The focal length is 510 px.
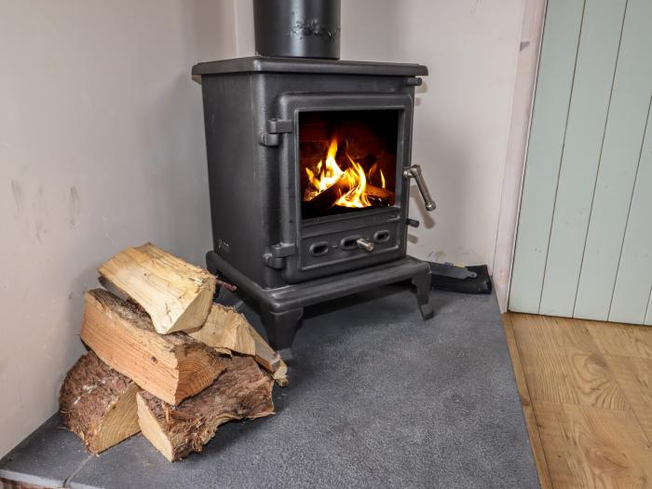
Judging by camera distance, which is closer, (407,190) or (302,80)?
(302,80)

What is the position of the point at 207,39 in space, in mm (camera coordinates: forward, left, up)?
(1688, 397, 684)

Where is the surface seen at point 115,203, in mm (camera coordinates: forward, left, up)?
(1343, 558, 109)

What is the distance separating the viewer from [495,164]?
1.91 meters

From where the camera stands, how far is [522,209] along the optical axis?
1954 millimetres

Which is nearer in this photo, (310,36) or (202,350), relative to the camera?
(202,350)

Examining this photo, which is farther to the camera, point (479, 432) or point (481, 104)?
point (481, 104)

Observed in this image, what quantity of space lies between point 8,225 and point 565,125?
1755 mm

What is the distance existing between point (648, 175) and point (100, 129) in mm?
1825

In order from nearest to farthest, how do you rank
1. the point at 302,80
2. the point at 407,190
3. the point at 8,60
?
the point at 8,60
the point at 302,80
the point at 407,190

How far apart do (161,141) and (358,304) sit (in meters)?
0.85

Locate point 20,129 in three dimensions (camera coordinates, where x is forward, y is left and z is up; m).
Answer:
(1.04, 0.63, 0.24)

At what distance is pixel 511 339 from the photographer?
1913 mm

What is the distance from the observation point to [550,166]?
6.18 ft

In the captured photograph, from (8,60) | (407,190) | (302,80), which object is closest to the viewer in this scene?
(8,60)

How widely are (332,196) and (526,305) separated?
108cm

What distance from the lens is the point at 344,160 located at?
1.50 m

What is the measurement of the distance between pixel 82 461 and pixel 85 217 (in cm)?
56

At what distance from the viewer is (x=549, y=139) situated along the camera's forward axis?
1853 millimetres

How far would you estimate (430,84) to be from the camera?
6.18 ft

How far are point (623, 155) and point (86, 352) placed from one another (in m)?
1.86

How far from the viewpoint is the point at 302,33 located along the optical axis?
1391 mm

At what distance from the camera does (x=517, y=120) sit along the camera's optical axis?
1.83m
